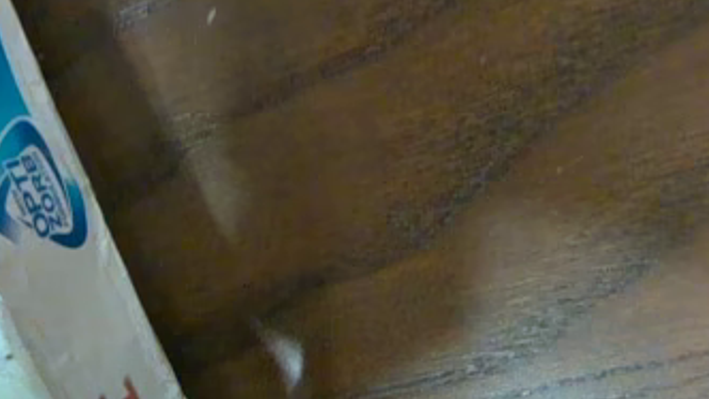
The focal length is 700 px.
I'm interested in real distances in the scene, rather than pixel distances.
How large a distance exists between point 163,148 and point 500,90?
0.147 feet

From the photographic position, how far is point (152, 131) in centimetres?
9.3

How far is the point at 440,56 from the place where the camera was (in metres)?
0.086

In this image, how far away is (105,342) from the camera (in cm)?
8.4

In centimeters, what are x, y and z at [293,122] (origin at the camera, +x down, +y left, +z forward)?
(-1.0, 0.8, 9.0)

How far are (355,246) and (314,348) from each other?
17mm

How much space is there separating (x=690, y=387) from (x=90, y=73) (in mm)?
90

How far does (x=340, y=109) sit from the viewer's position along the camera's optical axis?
0.292ft

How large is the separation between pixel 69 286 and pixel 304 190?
0.105 ft

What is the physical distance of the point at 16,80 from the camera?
7.9 cm

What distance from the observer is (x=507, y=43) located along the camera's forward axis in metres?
0.084

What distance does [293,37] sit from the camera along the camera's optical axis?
8.7 centimetres

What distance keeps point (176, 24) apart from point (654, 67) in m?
0.058

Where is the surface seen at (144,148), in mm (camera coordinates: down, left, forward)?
(-7, 29, 93)

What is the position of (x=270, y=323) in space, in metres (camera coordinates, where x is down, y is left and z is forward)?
(0.018, 0.012, 0.098)

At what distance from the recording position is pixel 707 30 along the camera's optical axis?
82 millimetres

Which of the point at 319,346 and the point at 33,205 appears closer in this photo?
the point at 33,205

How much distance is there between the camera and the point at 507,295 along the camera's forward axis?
93 millimetres
